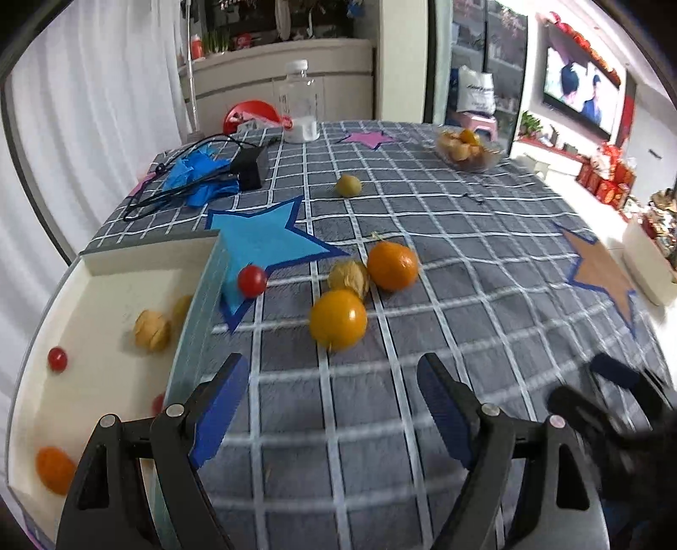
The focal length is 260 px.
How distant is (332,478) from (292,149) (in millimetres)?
456

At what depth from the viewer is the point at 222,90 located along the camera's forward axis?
41.69 inches

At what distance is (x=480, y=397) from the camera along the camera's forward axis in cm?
13.1

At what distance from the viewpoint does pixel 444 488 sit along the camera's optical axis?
0.323 feet

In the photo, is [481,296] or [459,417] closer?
[459,417]

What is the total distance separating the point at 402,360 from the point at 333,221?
15.0cm

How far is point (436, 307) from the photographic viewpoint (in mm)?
178

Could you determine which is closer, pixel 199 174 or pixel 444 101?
pixel 199 174

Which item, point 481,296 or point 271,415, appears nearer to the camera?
point 271,415

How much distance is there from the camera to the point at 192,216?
0.887ft

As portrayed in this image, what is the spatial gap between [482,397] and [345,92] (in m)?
1.614

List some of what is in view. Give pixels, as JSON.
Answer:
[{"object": "tray", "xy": [106, 271]}]

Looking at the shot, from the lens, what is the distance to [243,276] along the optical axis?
7.11 inches

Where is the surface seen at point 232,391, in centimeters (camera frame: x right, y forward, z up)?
(-4.0, 9.3, -4.1)

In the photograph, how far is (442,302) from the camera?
18.0cm

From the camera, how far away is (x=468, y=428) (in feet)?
0.204

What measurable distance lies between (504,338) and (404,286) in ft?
0.281

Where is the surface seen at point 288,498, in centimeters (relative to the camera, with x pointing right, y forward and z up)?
(-2.3, 10.2, -10.9)
